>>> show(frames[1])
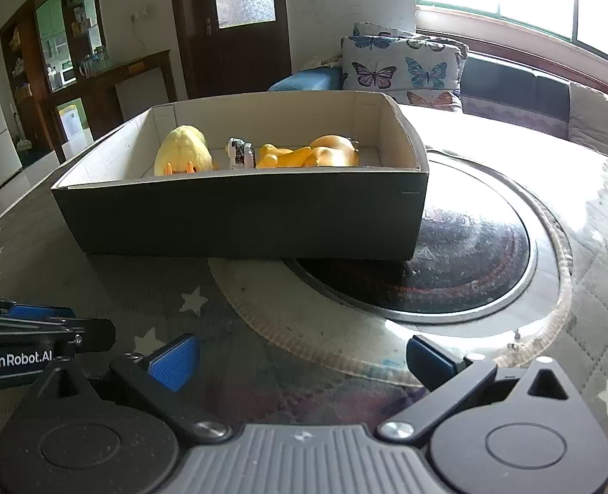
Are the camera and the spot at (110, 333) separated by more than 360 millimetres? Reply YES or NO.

NO

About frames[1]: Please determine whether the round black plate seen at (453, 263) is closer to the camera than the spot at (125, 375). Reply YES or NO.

NO

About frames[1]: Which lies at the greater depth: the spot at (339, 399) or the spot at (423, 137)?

The spot at (423, 137)

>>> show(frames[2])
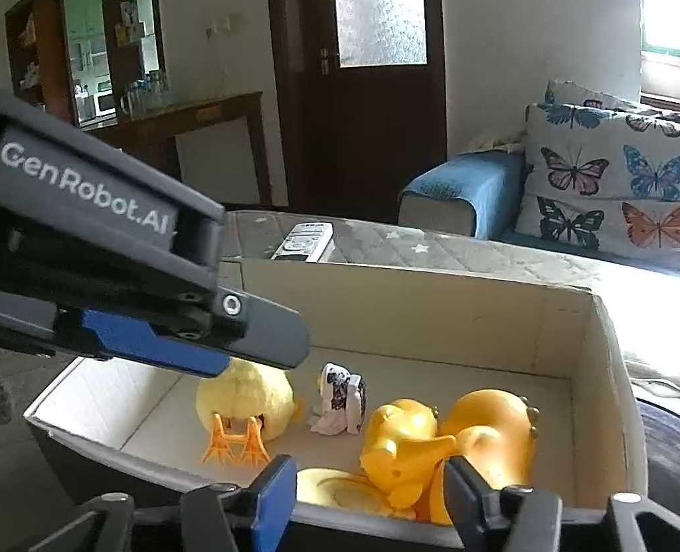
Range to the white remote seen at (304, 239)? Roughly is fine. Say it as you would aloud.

Five hundred forty-four millimetres

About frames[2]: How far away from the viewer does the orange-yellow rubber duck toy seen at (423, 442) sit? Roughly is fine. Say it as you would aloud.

One hundred ninety-nine millimetres

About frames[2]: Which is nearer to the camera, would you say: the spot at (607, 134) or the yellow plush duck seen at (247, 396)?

The yellow plush duck seen at (247, 396)

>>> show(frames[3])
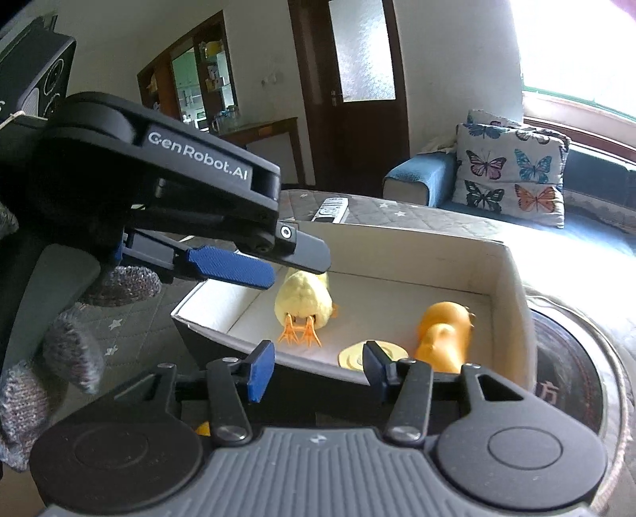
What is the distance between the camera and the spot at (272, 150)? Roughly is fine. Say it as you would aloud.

Two thousand five hundred twenty-eight millimetres

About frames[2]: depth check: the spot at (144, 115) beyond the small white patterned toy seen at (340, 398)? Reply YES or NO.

YES

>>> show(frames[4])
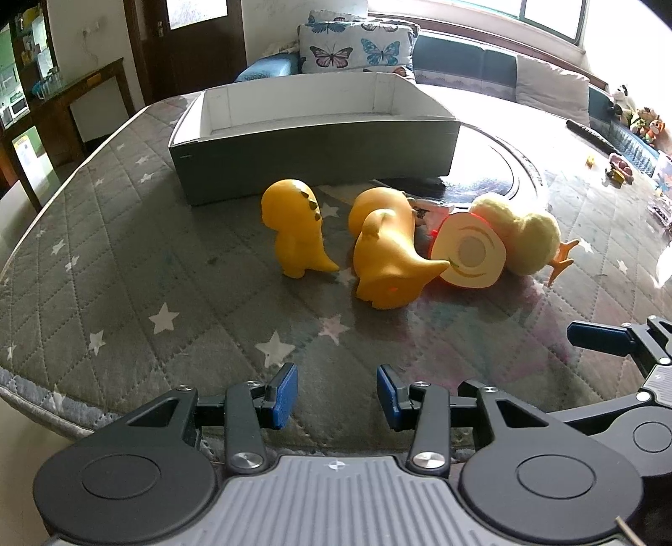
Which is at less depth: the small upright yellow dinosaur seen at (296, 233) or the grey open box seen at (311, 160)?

The small upright yellow dinosaur

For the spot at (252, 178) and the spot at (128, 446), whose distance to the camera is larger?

The spot at (252, 178)

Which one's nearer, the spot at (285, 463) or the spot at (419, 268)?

The spot at (285, 463)

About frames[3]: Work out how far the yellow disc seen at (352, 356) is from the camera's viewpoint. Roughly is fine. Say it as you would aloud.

Two hundred twenty-six millimetres

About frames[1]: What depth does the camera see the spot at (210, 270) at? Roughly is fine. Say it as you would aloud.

Two hundred fifteen millimetres

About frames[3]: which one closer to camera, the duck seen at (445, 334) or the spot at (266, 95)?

The duck seen at (445, 334)

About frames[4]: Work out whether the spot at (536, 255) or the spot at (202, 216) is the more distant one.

The spot at (202, 216)

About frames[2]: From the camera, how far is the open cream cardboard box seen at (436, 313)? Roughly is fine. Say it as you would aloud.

Three hundred thirteen millimetres

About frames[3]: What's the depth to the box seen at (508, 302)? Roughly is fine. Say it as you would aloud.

Two hundred twenty-three millimetres

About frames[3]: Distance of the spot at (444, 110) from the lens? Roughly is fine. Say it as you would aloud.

One thousand five hundred twenty-one millimetres

